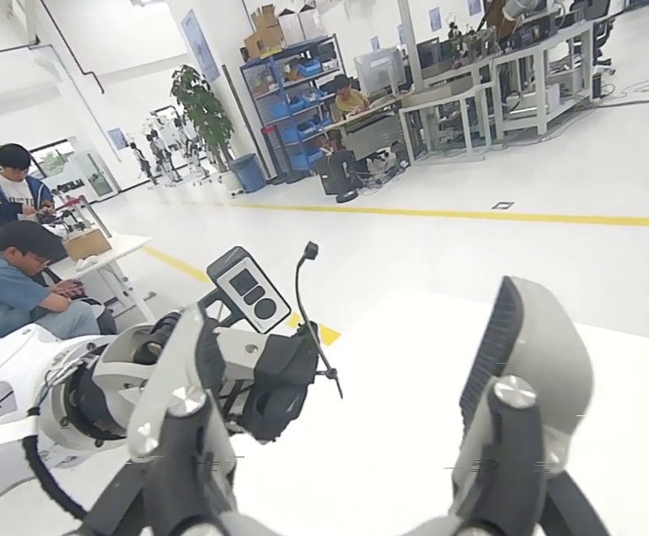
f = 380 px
- Depth of pixel (270, 56) from the viewer?
[A] 16 feet
[B] 28 feet
- A
- How far back from the lens is pixel (33, 77)?
[A] 10 feet
[B] 14 feet
[C] 20 feet
[D] 30 feet
- C
- Which of these is closer to the viewer: pixel (512, 161) or pixel (518, 389)?
[A] pixel (518, 389)
[B] pixel (512, 161)
- A
- Measure pixel (487, 34) to pixel (512, 161), straight line.
[A] 11 feet
[B] 4 feet
[C] 7 feet
[D] 19 feet
- B
- Find the distance between pixel (487, 34) and the camera.
[A] 26 feet
[B] 120 feet
[C] 56 feet
[D] 12 feet
- D
- Give me the depth of pixel (532, 114).
[A] 4 feet
[B] 7 feet
[C] 12 feet
[D] 2 feet
- C
- Less than 17 feet between the lens and pixel (473, 178)?
[A] No
[B] Yes
- B
- How far does pixel (473, 178) sit from pixel (532, 114)?
[A] 3 feet
[B] 2 feet
- A
